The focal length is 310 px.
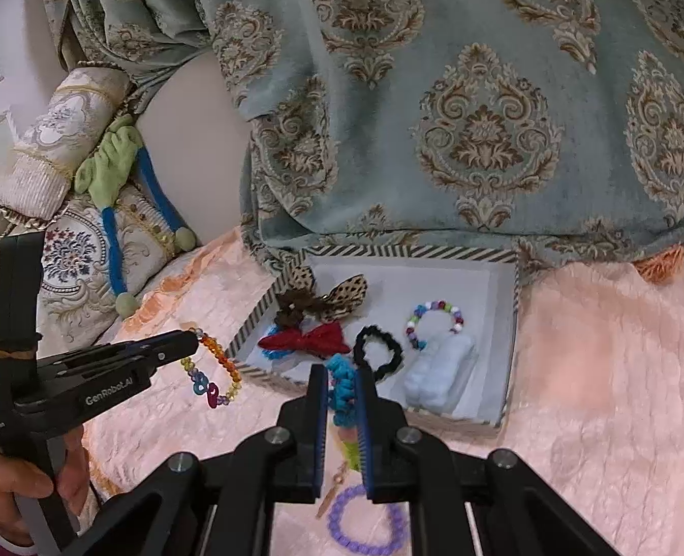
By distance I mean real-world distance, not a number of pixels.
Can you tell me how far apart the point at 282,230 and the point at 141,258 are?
1.618ft

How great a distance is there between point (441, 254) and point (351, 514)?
0.325 m

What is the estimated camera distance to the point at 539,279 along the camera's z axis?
0.334m

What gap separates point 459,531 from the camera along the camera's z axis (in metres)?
0.043

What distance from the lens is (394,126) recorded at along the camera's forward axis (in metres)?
0.419

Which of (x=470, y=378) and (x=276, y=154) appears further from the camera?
(x=276, y=154)

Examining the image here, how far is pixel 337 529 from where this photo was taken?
7.77 inches

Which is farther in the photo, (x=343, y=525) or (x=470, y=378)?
(x=470, y=378)

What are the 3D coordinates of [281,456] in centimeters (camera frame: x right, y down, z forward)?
(-1.6, 4.6, 7.1)

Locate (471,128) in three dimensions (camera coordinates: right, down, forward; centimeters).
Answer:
(17.5, -20.5, 36.3)

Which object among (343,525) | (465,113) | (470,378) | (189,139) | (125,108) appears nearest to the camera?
(343,525)

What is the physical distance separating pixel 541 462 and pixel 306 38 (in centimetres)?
66.1

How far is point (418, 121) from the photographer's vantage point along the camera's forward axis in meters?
0.396

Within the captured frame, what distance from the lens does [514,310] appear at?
0.298 meters

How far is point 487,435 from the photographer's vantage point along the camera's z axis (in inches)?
8.81

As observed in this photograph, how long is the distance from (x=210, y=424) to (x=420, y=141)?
0.466 metres

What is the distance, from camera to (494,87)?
32.3cm
